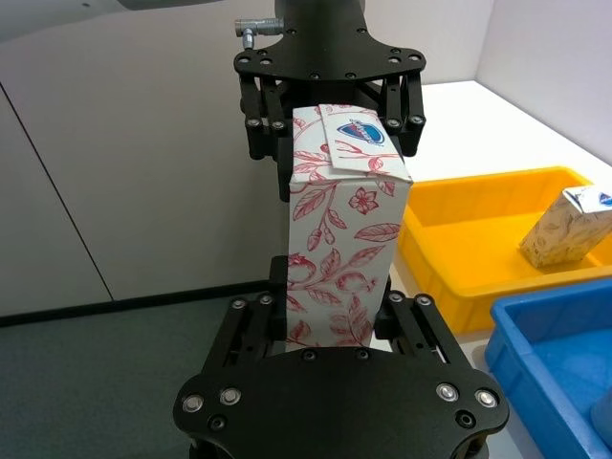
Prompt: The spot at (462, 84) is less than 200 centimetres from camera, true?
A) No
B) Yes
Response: B)

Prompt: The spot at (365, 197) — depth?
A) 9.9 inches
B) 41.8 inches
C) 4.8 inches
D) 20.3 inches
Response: C)

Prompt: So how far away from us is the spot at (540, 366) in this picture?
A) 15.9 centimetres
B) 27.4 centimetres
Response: B)

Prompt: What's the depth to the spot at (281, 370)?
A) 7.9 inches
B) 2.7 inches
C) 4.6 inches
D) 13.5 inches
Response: C)

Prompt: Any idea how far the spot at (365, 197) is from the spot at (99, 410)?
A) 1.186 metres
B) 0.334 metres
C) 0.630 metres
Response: A)

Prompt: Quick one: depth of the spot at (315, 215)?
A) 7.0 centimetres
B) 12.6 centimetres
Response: B)

